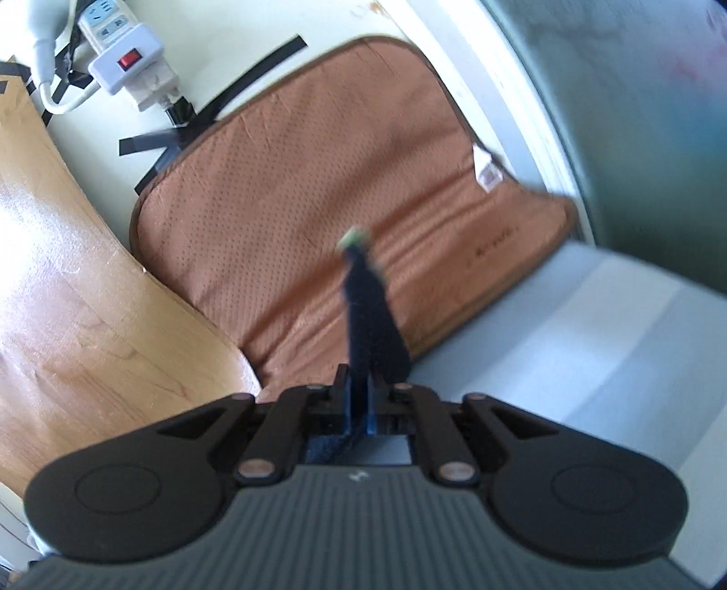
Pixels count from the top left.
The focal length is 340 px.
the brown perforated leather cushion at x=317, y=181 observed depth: 355 millimetres
